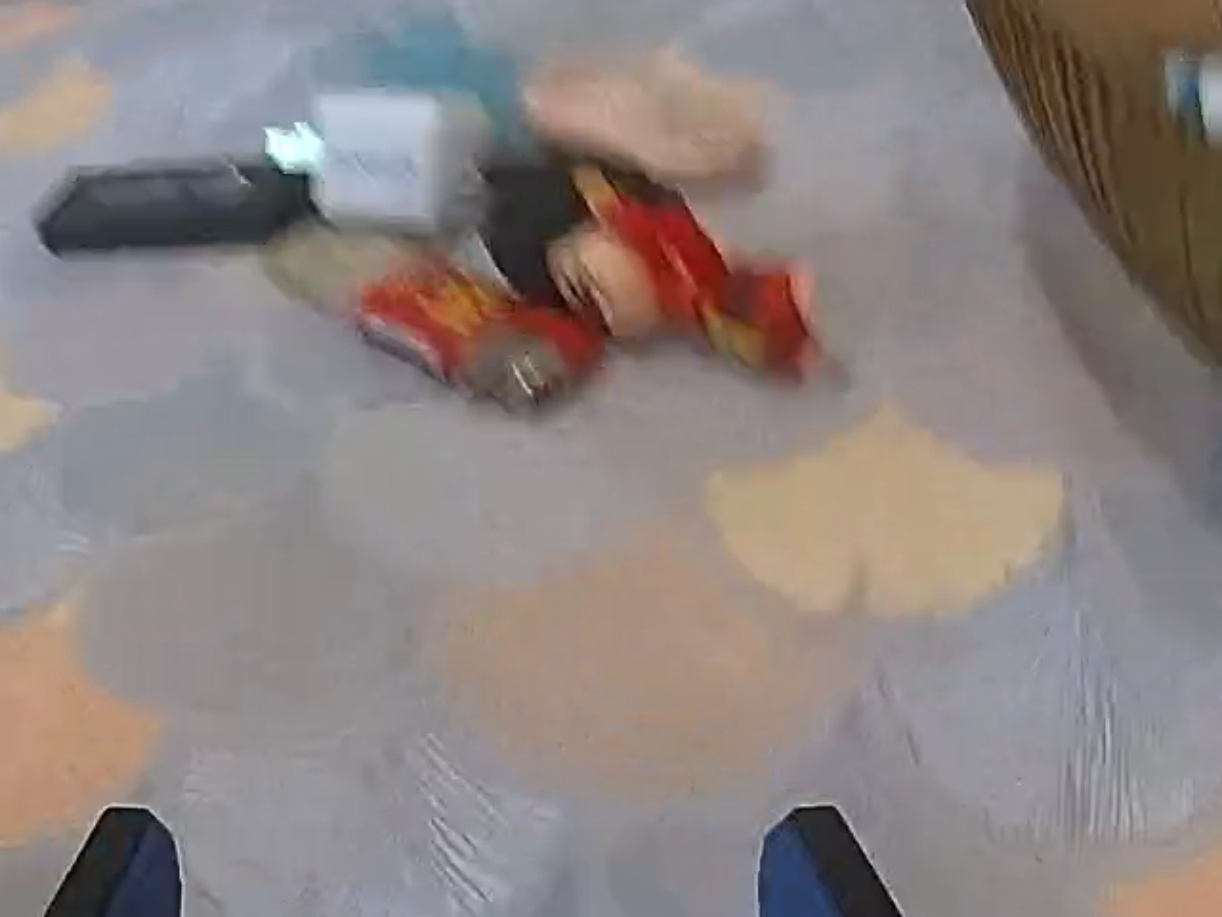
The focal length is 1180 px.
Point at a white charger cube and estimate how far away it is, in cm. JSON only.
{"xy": [400, 153], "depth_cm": 23.2}
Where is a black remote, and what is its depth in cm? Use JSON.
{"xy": [209, 195], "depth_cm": 26.2}
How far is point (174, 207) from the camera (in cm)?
26.4
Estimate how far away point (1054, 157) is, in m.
0.16
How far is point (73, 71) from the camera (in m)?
0.35
